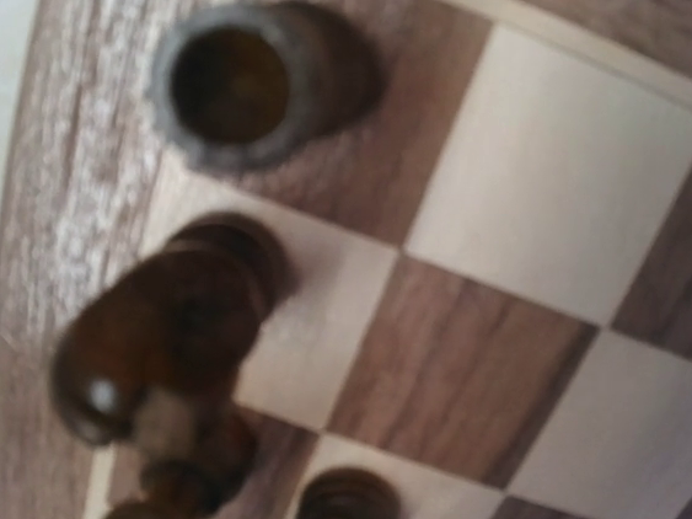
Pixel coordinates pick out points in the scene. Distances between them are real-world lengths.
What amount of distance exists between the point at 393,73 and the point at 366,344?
3.6cm

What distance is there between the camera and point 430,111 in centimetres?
7.4

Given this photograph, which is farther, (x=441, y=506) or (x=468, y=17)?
(x=441, y=506)

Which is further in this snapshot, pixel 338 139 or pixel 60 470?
pixel 60 470

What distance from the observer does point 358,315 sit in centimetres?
8.4

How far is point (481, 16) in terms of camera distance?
70 millimetres

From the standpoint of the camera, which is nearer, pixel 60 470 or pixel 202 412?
pixel 202 412

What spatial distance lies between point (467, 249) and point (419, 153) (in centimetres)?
1.4

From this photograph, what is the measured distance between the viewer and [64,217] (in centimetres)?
8.3

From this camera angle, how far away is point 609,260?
0.257ft

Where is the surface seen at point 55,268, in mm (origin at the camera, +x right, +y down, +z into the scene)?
(-42, 1, 86)

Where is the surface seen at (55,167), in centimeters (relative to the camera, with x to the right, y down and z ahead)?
(-4.0, -1.3, 8.1)

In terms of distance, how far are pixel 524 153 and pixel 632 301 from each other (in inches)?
1.00

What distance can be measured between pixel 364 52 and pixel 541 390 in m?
0.052

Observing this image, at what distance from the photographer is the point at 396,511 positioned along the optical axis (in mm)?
92

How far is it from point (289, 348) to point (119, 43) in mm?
46

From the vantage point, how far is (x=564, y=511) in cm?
9.2

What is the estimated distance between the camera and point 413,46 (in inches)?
2.83

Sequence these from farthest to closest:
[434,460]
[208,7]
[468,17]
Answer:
[434,460], [468,17], [208,7]

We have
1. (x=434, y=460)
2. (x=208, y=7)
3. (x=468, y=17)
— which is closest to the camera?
(x=208, y=7)

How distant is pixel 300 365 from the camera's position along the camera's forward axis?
0.087 meters

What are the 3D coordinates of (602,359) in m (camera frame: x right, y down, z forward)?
(0.036, 0.014, 0.083)
